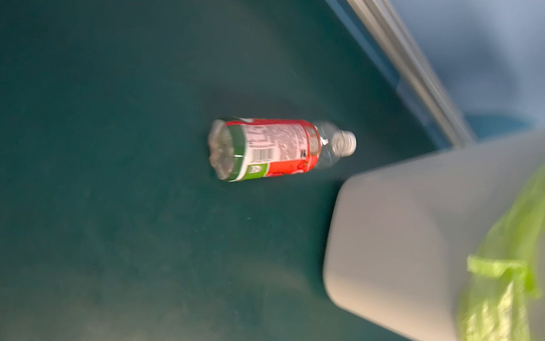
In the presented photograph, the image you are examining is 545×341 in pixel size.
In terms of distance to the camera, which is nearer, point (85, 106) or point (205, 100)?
point (85, 106)

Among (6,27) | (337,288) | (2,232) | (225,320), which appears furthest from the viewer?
(337,288)

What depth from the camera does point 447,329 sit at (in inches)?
7.91

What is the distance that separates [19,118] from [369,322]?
50.4 cm

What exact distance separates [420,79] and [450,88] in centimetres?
9.8

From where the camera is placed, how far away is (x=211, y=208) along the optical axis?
0.969ft

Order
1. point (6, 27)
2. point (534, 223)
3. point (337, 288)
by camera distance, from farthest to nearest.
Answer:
point (337, 288), point (6, 27), point (534, 223)

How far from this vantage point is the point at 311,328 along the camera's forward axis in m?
0.350

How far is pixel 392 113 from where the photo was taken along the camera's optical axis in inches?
19.85

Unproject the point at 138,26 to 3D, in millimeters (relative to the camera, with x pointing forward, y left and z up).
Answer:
(282, 127, 127)

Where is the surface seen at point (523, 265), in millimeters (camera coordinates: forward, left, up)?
(162, -182, -63)

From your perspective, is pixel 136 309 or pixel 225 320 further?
pixel 225 320

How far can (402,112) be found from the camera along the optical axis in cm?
52.6

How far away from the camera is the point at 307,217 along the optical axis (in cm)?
36.7

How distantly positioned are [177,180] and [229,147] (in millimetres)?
68

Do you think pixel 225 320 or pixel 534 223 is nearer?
pixel 534 223

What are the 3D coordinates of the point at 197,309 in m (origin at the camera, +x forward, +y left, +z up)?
(0.274, 0.080, -0.142)

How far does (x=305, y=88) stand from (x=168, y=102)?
192mm

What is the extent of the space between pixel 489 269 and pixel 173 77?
1.088ft

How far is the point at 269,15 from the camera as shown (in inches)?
14.48

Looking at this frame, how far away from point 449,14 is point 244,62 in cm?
29.6

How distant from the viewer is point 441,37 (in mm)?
398

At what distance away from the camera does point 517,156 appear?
8.07 inches
